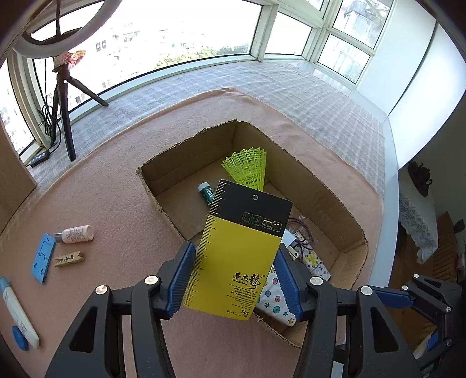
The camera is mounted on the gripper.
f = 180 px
Say the depth of the small white bottle @ (83, 233).
Options: 9.2 centimeters | 57.6 centimeters | 16.9 centimeters | 31.2 centimeters
16.9 centimeters
What's the yellow-black card @ (246, 221)'s width?
Options: 6.9 centimeters | 9.8 centimeters | 4.9 centimeters | 3.5 centimeters
4.9 centimeters
